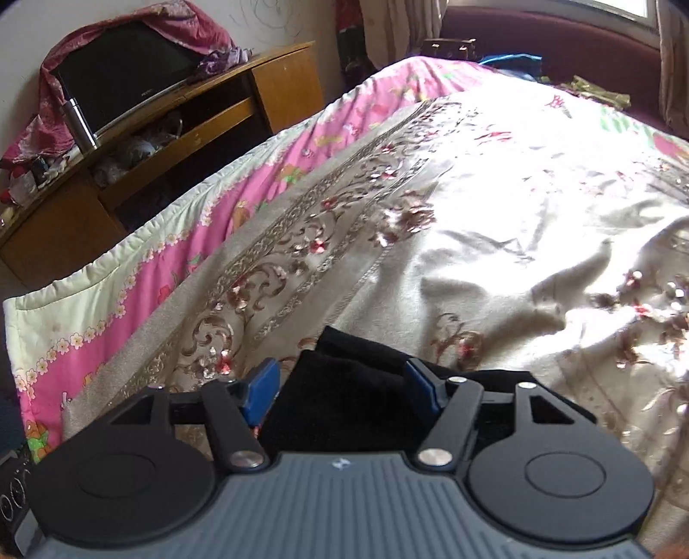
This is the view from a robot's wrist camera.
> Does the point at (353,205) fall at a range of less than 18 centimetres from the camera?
No
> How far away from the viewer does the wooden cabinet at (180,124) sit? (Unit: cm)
About 86.2 centimetres
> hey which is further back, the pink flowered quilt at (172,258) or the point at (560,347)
The pink flowered quilt at (172,258)
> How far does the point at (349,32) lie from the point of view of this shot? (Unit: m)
About 1.632 metres
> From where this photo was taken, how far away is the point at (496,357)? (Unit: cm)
About 24.7 centimetres
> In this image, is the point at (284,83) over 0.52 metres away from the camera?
Yes
